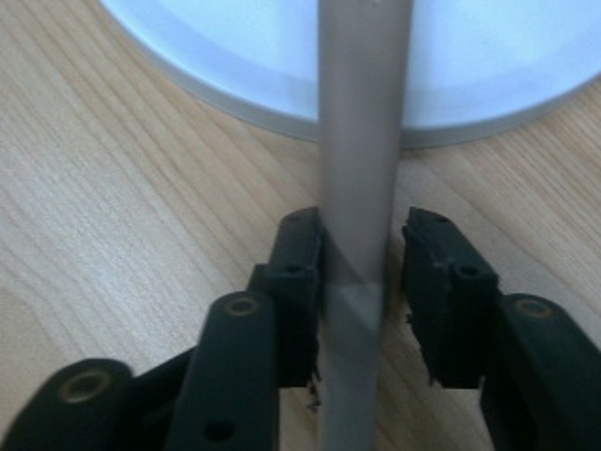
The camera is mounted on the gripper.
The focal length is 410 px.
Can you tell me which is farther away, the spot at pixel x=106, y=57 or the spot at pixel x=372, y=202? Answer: spot at pixel x=106, y=57
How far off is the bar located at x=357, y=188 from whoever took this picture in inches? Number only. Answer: 3
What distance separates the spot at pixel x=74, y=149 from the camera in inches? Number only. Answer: 5
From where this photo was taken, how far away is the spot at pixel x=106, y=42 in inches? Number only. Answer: 5
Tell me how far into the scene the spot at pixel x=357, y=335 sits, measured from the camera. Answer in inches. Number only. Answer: 3
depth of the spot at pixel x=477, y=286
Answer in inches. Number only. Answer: 3
